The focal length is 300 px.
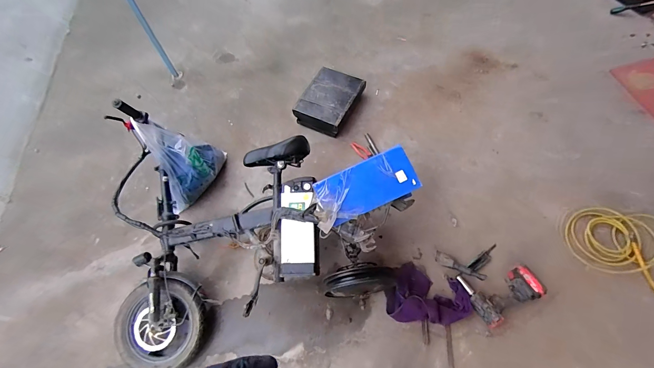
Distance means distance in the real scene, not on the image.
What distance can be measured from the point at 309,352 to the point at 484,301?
0.650m

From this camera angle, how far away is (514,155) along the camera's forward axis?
53.12 inches

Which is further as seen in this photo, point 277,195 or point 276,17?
point 276,17

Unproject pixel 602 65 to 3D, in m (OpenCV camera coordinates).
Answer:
(1.297, -0.560, 1.434)

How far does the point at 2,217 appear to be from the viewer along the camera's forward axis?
123.2 cm

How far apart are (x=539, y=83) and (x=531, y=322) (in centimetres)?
107.6

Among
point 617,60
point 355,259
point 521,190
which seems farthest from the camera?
point 617,60

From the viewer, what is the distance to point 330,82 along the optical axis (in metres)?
1.479

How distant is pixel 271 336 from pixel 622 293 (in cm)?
126.0

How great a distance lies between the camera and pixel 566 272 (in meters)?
1.133

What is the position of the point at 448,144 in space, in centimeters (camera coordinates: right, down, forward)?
(55.9, -18.1, 140.0)

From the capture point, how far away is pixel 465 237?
4.045 feet

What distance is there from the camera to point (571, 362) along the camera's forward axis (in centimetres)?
101.9

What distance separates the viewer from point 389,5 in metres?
1.741

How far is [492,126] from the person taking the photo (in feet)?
4.646

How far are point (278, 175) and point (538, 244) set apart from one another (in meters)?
1.050

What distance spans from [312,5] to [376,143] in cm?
86.4

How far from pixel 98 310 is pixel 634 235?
6.999 ft

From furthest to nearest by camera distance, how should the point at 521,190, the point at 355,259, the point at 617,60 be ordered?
the point at 617,60 → the point at 521,190 → the point at 355,259

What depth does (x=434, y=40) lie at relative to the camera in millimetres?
1577

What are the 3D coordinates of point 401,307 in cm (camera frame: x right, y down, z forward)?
(27.3, 45.2, 111.3)

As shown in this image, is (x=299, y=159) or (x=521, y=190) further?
(x=521, y=190)
